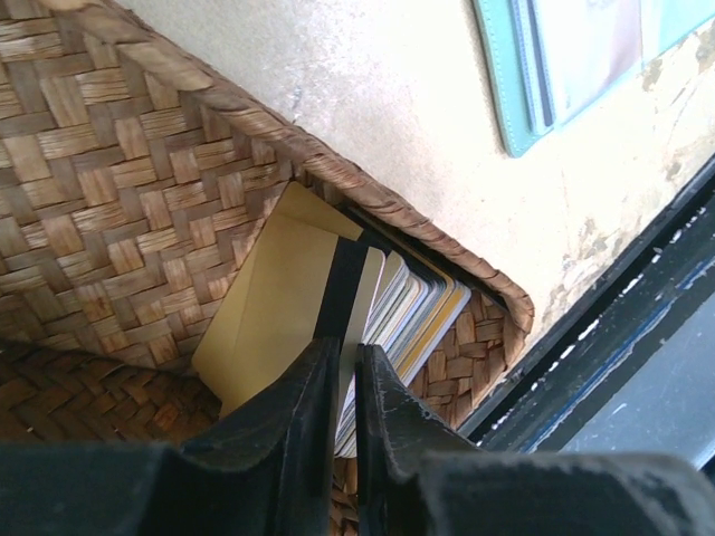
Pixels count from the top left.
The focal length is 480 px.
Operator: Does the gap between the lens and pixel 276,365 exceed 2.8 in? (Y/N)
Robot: Y
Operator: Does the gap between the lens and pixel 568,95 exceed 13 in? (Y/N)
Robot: N
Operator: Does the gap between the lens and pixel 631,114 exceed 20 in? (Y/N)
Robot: N
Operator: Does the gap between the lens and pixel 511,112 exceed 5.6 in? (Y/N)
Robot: Y
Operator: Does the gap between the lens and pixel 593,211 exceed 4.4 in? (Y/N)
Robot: Y
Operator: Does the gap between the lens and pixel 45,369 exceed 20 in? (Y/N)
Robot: N
